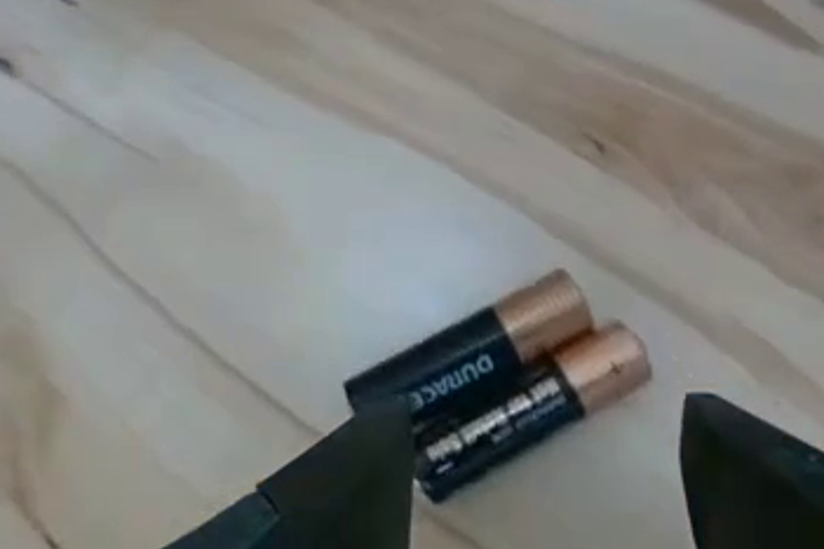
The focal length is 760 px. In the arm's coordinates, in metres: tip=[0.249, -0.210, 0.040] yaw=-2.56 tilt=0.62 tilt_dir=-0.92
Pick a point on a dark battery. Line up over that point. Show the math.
Dark battery: at (463, 367)
Going straight down, the gripper lands at: (537, 444)
Error right in the image: about -0.014 m
Error up in the image: about 0.014 m
Image right, in the arm's axes = (cos(yaw), sin(yaw)) = (cos(-2.56), sin(-2.56)) = (-0.836, -0.549)
Image up, in the arm's axes = (-sin(yaw), cos(yaw)) = (0.549, -0.836)
Move = error right * image right + error up * image up = -0.014 * (-0.836, -0.549) + 0.014 * (0.549, -0.836) = (0.019, -0.004) m
Goal = tip + move = (0.249, -0.210) + (0.019, -0.004) = (0.268, -0.214) m
Distance to move = sqrt(0.019^2 + (-0.004)^2) = 0.019 m
Lined up to begin with (within 0.02 m)? 0.019 < 0.02, so yes
